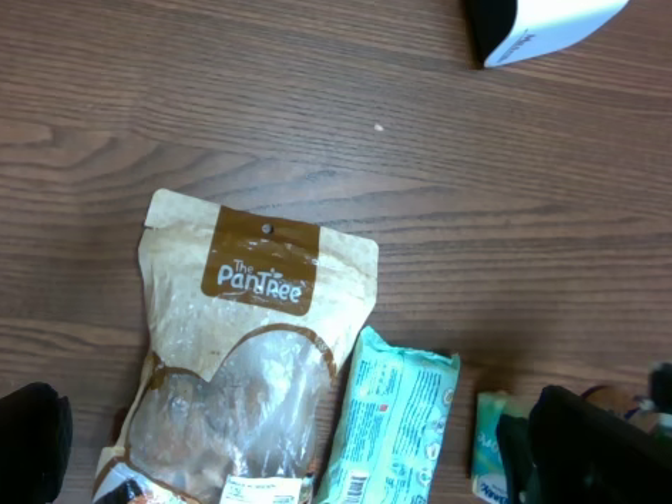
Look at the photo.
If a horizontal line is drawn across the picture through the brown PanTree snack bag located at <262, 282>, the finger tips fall below it.
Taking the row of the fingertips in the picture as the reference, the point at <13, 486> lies below it.
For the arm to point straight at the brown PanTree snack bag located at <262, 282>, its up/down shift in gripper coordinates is 7.3 centimetres down.
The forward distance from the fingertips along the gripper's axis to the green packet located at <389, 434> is 15.1 centimetres.
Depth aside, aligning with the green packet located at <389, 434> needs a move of 7.0 centimetres to the right and 17.5 centimetres down.
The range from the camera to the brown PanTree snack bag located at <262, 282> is 28.7 centimetres.
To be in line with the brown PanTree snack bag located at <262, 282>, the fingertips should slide 1.4 centimetres to the left.
